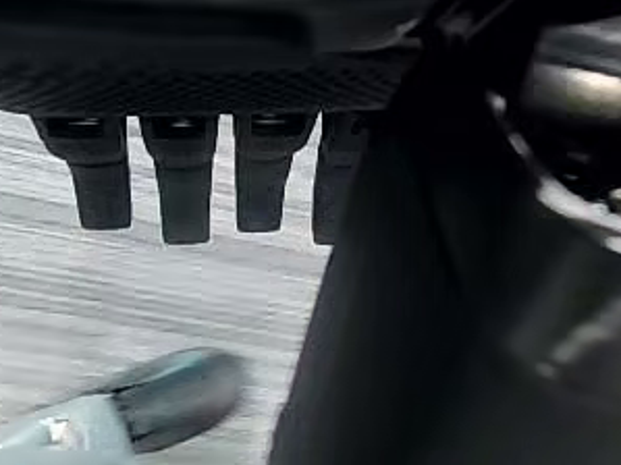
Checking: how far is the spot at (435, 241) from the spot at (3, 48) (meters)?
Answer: Roughly 0.053 m in a straight line.
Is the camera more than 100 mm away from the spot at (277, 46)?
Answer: nope
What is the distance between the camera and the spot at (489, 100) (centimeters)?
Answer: The camera is 7.0 cm from the spot at (489, 100).
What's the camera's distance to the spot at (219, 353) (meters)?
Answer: 0.591 m, roughly.
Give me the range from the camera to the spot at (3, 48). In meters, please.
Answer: Depth: 0.065 m.
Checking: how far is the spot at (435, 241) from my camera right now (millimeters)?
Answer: Roughly 73 mm.
